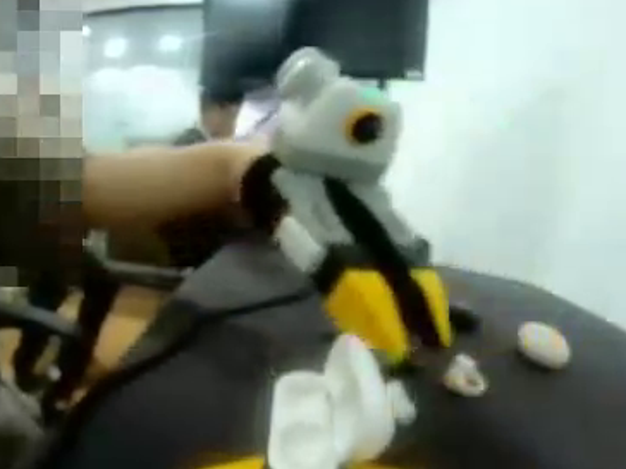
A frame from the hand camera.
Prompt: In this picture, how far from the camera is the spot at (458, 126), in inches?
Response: About 51.5 in

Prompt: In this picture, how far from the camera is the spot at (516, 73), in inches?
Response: About 36.2 in

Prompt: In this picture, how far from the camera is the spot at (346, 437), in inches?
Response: About 3.6 in

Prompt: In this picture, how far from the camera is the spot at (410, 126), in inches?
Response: About 73.2 in

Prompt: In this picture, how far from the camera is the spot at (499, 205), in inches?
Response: About 39.3 in

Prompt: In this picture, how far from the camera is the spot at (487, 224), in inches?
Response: About 41.6 in

